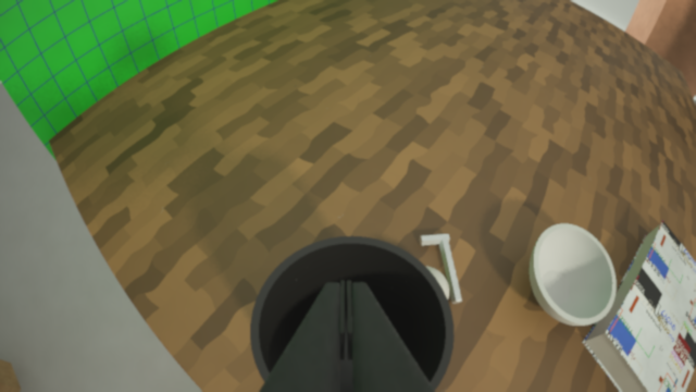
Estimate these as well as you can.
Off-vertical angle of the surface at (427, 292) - 1 degree
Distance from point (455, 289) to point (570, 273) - 122mm
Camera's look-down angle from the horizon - 55 degrees
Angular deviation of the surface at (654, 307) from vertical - 90 degrees
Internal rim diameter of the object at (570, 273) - 82mm
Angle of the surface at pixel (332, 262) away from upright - 1 degree
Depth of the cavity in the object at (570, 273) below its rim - 36mm
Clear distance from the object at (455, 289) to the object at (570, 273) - 58mm
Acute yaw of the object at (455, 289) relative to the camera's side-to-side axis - 85 degrees
